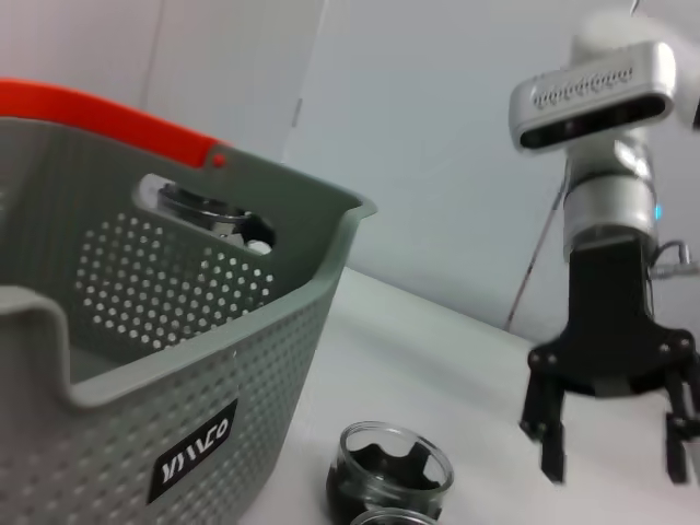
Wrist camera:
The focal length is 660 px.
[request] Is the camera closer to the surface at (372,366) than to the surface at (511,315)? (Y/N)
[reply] Y
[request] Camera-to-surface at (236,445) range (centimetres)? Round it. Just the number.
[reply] 31
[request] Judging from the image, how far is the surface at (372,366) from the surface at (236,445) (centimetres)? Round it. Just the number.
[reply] 36
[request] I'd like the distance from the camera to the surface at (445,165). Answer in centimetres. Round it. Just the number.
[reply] 92
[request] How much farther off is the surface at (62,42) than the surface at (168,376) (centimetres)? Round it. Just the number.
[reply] 28
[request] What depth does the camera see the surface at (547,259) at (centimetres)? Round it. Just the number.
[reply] 89
